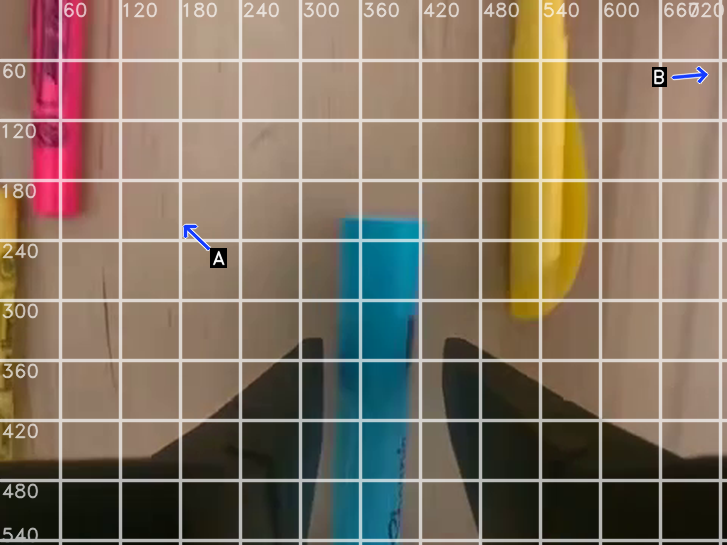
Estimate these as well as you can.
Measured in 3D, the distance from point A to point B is 13.0 cm.
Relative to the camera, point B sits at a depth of 12.2 cm.
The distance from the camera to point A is 11.3 cm.
